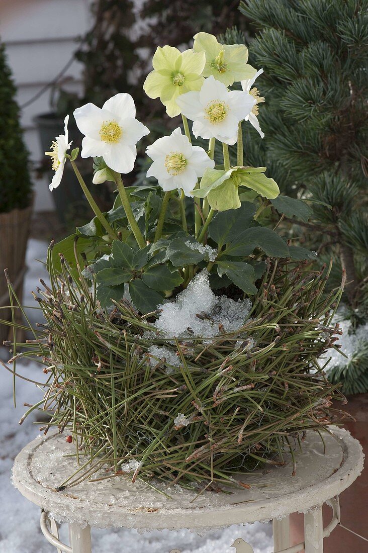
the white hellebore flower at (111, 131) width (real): 7.3cm
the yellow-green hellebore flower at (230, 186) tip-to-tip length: 8.5cm
